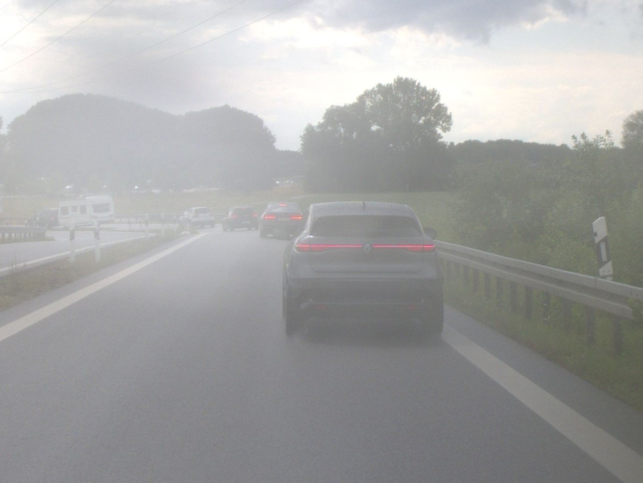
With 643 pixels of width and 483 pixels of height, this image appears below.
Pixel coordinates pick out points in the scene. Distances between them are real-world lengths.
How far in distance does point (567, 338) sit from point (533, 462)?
8226mm

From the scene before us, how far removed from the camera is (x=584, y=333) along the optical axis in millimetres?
18098

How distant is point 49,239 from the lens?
131ft

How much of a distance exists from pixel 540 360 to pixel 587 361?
645 mm

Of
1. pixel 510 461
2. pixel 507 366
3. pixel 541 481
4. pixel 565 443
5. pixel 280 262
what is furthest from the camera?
pixel 280 262

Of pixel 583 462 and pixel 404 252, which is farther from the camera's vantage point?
pixel 404 252

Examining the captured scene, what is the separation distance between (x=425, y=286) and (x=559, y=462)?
24.2 feet

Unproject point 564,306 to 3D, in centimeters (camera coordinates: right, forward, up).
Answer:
(289, 1938, -76)

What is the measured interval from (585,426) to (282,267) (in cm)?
618

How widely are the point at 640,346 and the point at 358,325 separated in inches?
113

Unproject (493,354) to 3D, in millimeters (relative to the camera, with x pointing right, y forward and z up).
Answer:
(1730, 16314, -1120)

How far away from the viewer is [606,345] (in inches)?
624

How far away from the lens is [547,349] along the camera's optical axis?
16828mm

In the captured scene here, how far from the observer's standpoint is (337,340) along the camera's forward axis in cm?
1687

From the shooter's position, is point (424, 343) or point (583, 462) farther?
point (424, 343)

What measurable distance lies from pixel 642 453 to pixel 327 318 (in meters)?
7.15

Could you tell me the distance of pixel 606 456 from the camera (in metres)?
9.78

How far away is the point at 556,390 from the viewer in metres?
13.6

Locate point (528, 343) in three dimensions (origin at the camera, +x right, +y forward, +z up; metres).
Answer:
(2.23, 17.51, -1.09)

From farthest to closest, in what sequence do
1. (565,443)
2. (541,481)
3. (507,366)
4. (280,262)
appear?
(280,262) → (507,366) → (565,443) → (541,481)

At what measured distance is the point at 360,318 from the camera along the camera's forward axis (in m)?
16.9

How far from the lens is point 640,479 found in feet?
29.4
